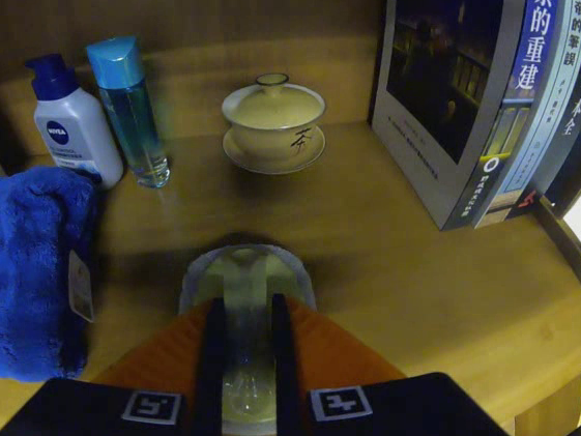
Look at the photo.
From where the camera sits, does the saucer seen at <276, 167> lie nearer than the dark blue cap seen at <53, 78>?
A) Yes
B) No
B
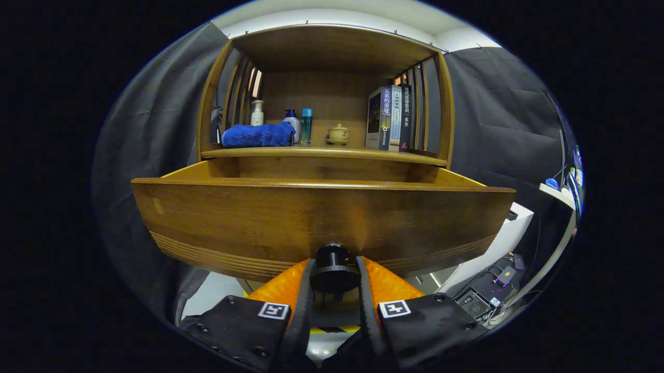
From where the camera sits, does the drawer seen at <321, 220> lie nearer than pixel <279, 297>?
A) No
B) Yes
A
